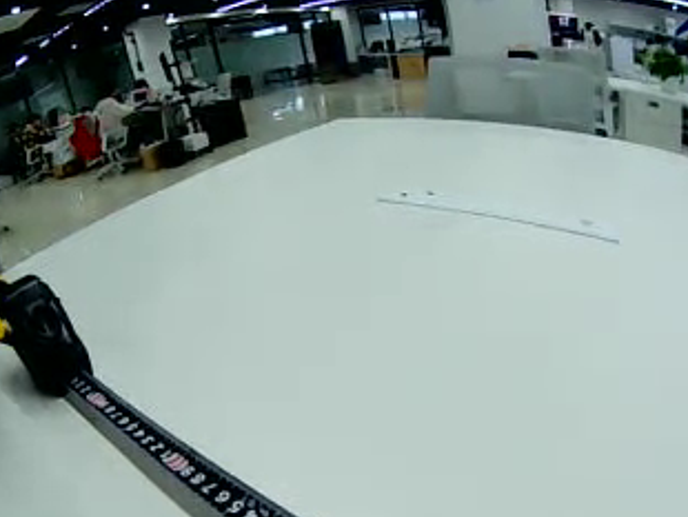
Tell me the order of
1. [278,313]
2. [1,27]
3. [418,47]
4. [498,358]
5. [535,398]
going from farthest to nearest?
[418,47] → [1,27] → [278,313] → [498,358] → [535,398]

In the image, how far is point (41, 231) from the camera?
3.361 meters

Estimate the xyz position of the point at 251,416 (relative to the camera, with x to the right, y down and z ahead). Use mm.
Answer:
(-54, 95, 268)

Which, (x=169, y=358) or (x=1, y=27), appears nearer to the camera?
(x=169, y=358)

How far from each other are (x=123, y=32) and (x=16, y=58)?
153.7 centimetres

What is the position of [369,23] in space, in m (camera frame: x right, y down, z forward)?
(0.542, -3.495, 6.383)

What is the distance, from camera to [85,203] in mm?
3914

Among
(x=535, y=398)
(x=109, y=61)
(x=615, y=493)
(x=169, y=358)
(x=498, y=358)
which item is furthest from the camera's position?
(x=109, y=61)

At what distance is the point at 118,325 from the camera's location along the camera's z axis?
38.7cm

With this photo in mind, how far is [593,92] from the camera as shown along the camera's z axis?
98.2 centimetres

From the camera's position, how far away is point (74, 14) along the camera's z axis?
195.36 inches

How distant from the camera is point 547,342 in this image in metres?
0.307

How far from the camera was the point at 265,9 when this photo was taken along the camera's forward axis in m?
6.220

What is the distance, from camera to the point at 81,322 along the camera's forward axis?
0.399 m

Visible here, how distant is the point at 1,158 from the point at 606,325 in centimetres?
672.8

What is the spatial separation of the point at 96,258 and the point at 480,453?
20.61 inches

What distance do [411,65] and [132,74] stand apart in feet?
12.435

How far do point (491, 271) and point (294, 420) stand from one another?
230 millimetres

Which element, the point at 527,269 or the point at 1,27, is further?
the point at 1,27

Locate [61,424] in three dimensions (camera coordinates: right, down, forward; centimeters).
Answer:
(-19.4, 11.2, 26.7)

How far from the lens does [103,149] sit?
4.852m

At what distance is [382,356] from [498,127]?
2.765ft

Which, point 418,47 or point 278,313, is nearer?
point 278,313
